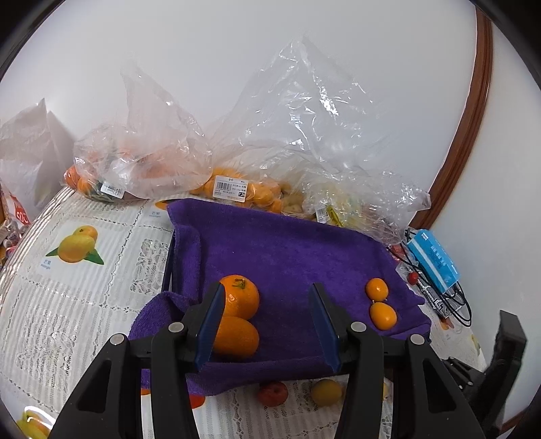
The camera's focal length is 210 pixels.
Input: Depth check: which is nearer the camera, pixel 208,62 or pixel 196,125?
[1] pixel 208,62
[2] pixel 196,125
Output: [2]
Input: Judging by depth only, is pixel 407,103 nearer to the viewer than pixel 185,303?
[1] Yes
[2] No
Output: [2]
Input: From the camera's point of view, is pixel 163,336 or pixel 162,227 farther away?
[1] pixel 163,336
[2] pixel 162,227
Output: [2]
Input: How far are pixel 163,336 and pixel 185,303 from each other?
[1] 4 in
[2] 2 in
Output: [1]
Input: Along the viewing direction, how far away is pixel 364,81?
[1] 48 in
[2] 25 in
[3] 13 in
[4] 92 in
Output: [3]
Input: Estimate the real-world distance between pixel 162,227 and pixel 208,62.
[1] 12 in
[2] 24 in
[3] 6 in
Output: [1]
